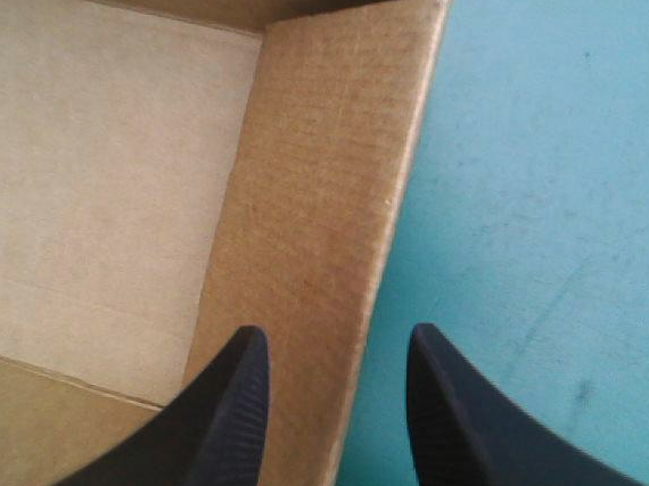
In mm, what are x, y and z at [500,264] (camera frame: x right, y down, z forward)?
(76, 9, 243)

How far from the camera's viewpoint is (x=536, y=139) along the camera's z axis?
24.0cm

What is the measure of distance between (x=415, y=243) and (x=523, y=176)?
2.12 inches

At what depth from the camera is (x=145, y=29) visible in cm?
24.9

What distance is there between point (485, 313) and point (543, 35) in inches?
4.78

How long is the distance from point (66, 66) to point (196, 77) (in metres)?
0.061

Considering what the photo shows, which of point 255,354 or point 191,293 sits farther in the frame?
point 191,293

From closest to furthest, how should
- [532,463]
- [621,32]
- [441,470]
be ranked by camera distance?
[532,463]
[441,470]
[621,32]

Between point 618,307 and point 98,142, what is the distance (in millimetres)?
237

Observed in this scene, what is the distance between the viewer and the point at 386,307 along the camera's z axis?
9.84 inches

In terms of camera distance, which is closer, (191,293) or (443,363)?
(443,363)

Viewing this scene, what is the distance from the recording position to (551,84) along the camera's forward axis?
0.238m

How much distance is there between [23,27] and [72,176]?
0.071 metres

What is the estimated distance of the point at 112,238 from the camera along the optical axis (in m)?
0.258

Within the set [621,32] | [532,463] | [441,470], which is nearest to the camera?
[532,463]

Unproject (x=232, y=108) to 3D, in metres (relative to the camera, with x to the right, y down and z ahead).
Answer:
(-0.040, -0.059, 0.246)

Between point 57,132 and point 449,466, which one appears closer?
point 449,466

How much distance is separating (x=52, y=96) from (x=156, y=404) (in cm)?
14.8

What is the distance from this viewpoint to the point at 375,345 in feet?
0.824

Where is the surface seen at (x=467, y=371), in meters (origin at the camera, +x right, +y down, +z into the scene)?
(0.025, 0.022, 0.098)

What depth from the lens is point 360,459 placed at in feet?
0.834

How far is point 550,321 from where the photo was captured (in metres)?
0.242

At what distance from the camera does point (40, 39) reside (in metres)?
0.255
